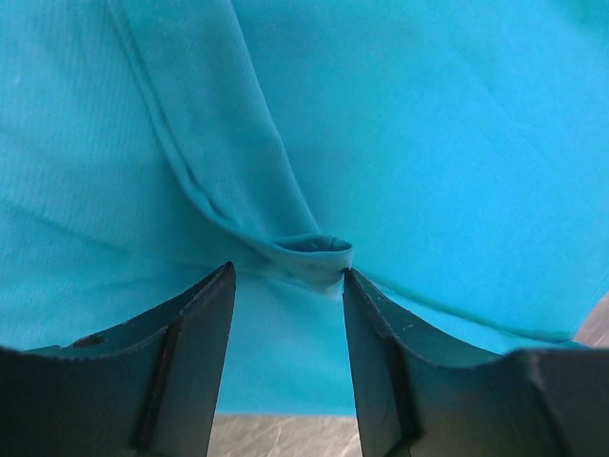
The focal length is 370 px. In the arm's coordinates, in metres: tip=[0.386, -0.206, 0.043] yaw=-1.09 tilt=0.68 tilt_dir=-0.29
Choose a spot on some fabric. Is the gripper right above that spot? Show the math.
Fabric: at (276, 137)
Where the gripper would land: (270, 257)
Error right in the picture ≈ 0.006 m
Error up in the picture ≈ 0.051 m
Picture right, in the arm's axes = (cos(yaw), sin(yaw)) = (cos(-1.09), sin(-1.09)) = (0.462, -0.887)
Picture up, in the arm's axes = (-sin(yaw), cos(yaw)) = (0.887, 0.462)
Move = error right * picture right + error up * picture up = 0.006 * (0.462, -0.887) + 0.051 * (0.887, 0.462) = (0.048, 0.018) m
Target = tip + move = (0.386, -0.206) + (0.048, 0.018) = (0.434, -0.188) m
Distance to move = sqrt(0.048^2 + 0.018^2) = 0.051 m
Lined up (within 0.02 m)? 0.051 >= 0.02, so no
